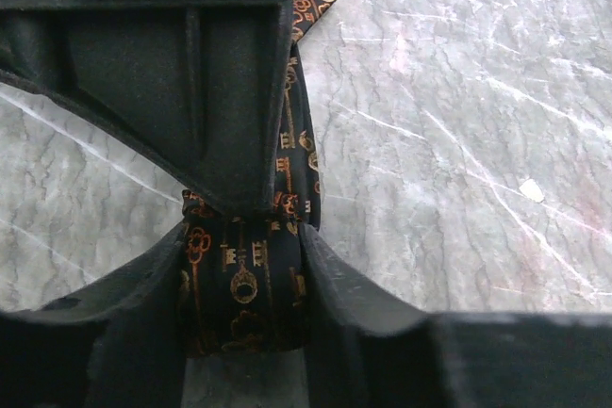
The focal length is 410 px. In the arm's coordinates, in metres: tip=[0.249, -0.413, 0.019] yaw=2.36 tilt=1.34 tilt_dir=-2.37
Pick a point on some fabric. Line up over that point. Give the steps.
Fabric: pixel (241, 309)
Spot straight below the gripper: (250, 232)
Gap right in the picture ≈ -0.002 m
Gap up in the picture ≈ -0.031 m
Picture right, in the arm's axes = (cos(yaw), sin(yaw)) = (cos(2.36), sin(2.36)) = (-0.710, 0.704)
Picture up, in the arm's axes = (-sin(yaw), cos(yaw)) = (-0.704, -0.710)
Move = gap right * picture right + gap up * picture up = -0.002 * (-0.710, 0.704) + (-0.031) * (-0.704, -0.710) = (0.023, 0.021) m
Target = tip + move = (0.249, -0.413) + (0.023, 0.021) = (0.272, -0.392) m
Distance to move = sqrt(0.023^2 + 0.021^2) = 0.031 m
Already lined up (within 0.02 m)? 0.031 >= 0.02, so no
